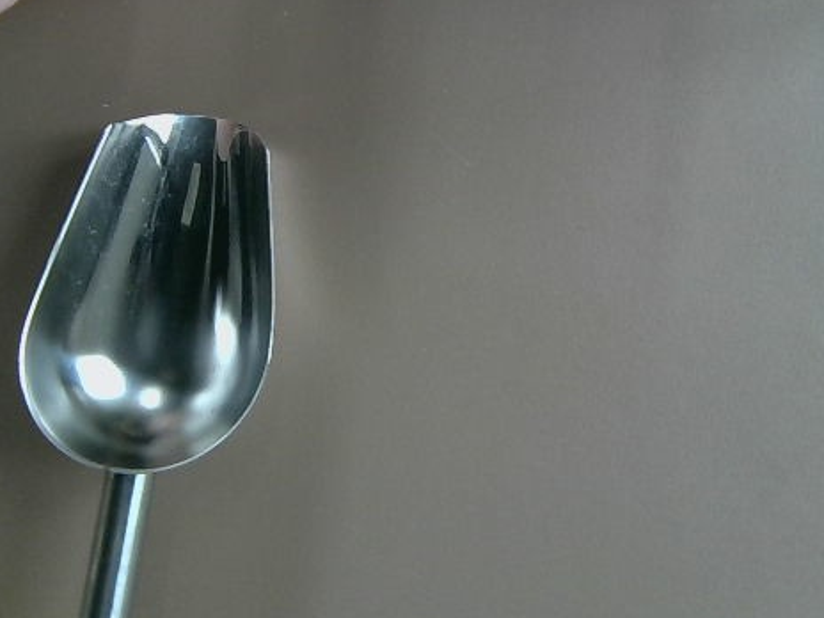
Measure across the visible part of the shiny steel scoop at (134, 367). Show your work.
Physical size ≈ 9.7 cm
Edge pixels: (25, 324), (248, 413)
Size in pixels = √((248 − 25)² + (413 − 324)²) = 240 px
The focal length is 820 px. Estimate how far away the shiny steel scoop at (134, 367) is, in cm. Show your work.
Distance = focal length × physical size ÷ size in pixels = 820 × 9.7 ÷ 240 = 33.1 cm
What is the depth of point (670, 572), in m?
0.362
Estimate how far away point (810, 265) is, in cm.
36.8
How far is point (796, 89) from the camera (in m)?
0.371
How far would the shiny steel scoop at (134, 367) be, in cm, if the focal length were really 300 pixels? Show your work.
Distance = focal length × physical size ÷ size in pixels = 300 × 9.7 ÷ 240 = 12.1 cm
